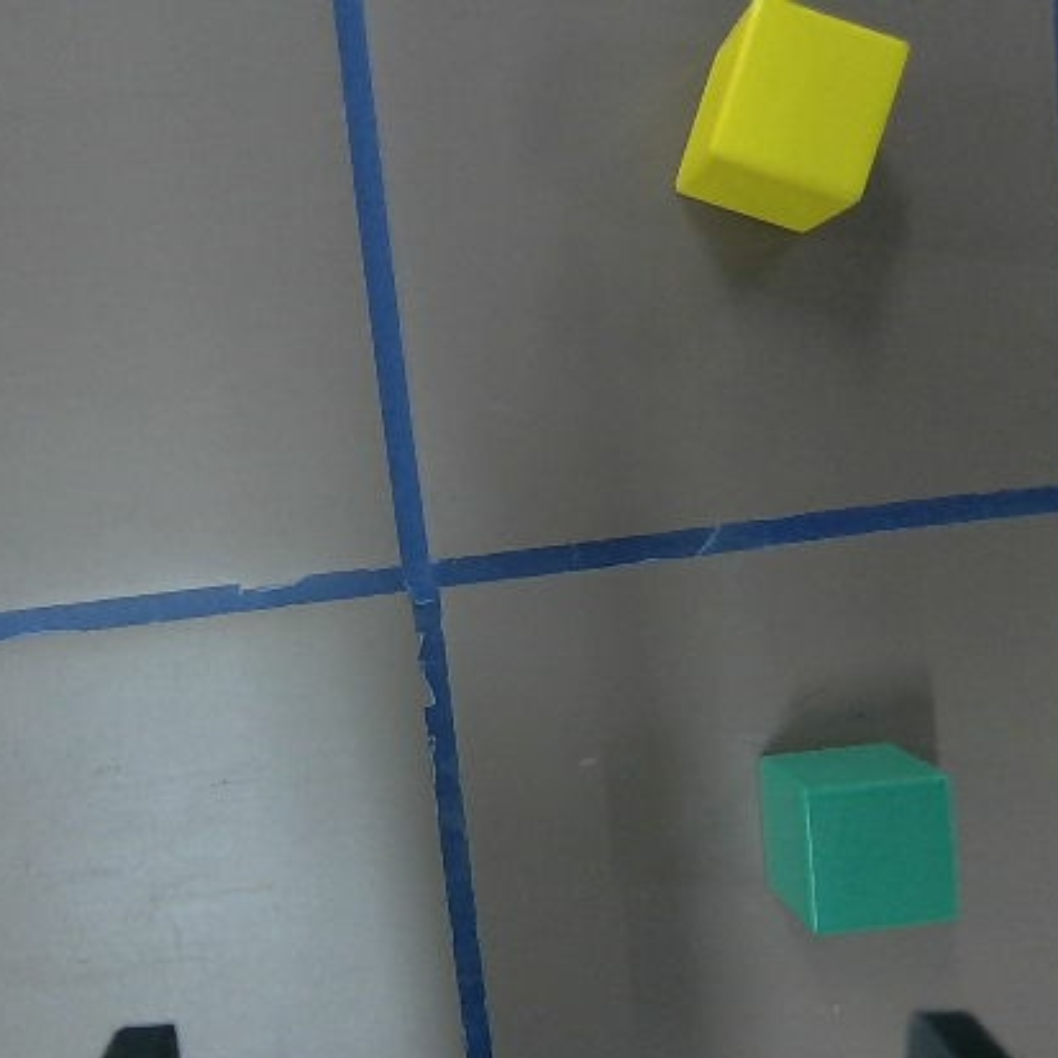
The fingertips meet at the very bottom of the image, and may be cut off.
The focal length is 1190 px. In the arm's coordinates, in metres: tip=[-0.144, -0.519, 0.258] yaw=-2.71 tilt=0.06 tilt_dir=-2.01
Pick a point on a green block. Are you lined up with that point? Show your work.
Green block: pixel (859, 818)
Spot straight below the gripper: (446, 725)
Offset right in the image ≈ 0.131 m
Offset up in the image ≈ -0.026 m
Image right, in the arm's axes = (cos(yaw), sin(yaw)) = (cos(-2.71), sin(-2.71)) = (-0.908, -0.418)
Image up, in the arm's axes = (-sin(yaw), cos(yaw)) = (0.418, -0.908)
Move = offset right * image right + offset up * image up = 0.131 * (-0.908, -0.418) + (-0.026) * (0.418, -0.908) = (-0.130, -0.031) m
New position = tip + move = (-0.144, -0.519) + (-0.130, -0.031) = (-0.274, -0.550) m
Distance to move = sqrt((-0.130)^2 + (-0.031)^2) = 0.134 m
Lined up (within 0.02 m)? 0.134 >= 0.02, so no
